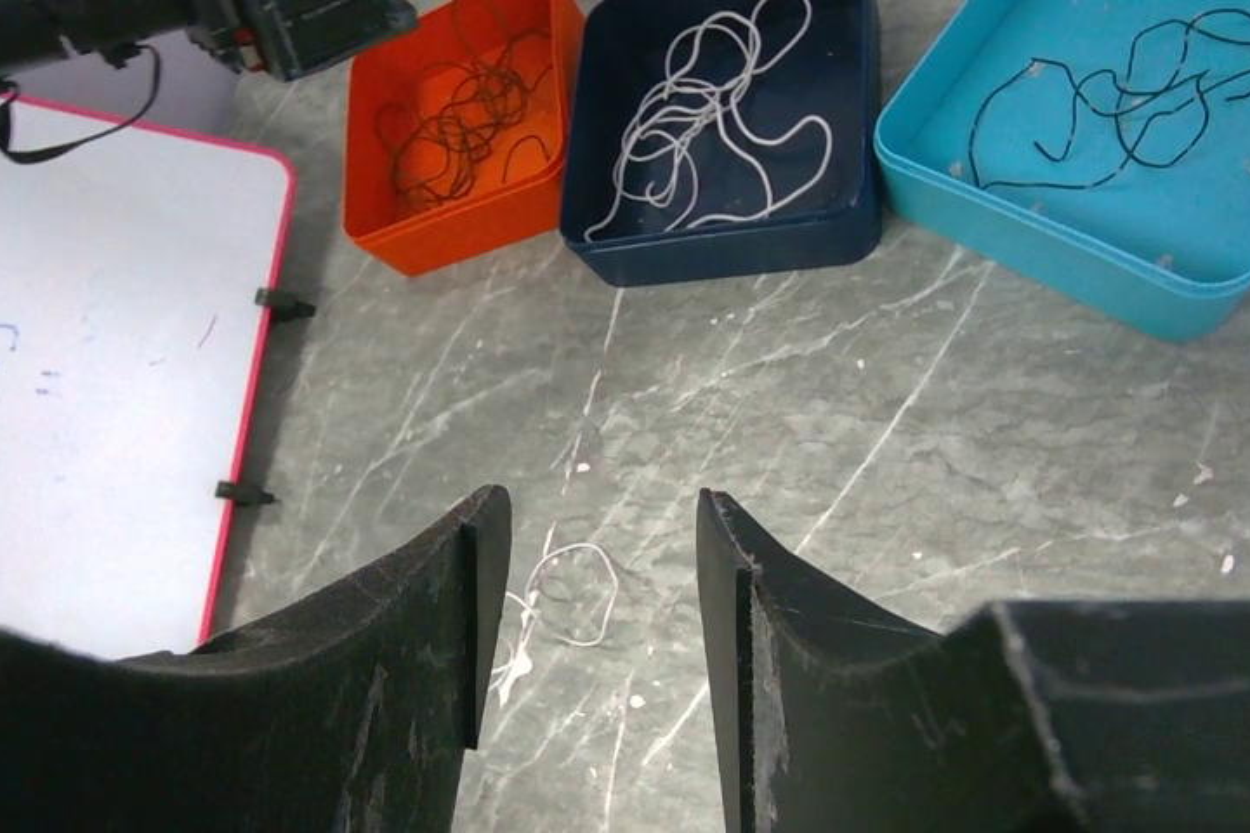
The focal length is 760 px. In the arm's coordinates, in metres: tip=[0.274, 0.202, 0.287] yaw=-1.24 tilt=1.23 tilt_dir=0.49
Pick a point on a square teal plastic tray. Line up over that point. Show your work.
Square teal plastic tray: pixel (1157, 243)
Spot straight below the gripper: (839, 606)
Error right in the image: about 0.172 m
Error up in the image: about 0.169 m
Image right, in the arm's axes = (cos(yaw), sin(yaw)) = (cos(-1.24), sin(-1.24)) = (0.325, -0.946)
Image up, in the arm's axes = (-sin(yaw), cos(yaw)) = (0.946, 0.325)
Move = error right * image right + error up * image up = 0.172 * (0.325, -0.946) + 0.169 * (0.946, 0.325) = (0.216, -0.108) m
Target = tip + move = (0.274, 0.202) + (0.216, -0.108) = (0.490, 0.094) m
Distance to move = sqrt(0.216^2 + (-0.108)^2) = 0.241 m
Lined up already (within 0.02 m)? 0.241 >= 0.02, so no
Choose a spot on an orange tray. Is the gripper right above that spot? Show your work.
Orange tray: pixel (421, 233)
Spot straight below the gripper: (839, 606)
Error right in the image: about -0.255 m
Error up in the image: about 0.257 m
Image right, in the arm's axes = (cos(yaw), sin(yaw)) = (cos(-1.24), sin(-1.24)) = (0.325, -0.946)
Image up, in the arm's axes = (-sin(yaw), cos(yaw)) = (0.946, 0.325)
Move = error right * image right + error up * image up = -0.255 * (0.325, -0.946) + 0.257 * (0.946, 0.325) = (0.160, 0.325) m
Target = tip + move = (0.274, 0.202) + (0.160, 0.325) = (0.434, 0.527) m
Distance to move = sqrt(0.160^2 + 0.325^2) = 0.362 m
Lined up (within 0.02 m)? 0.362 >= 0.02, so no
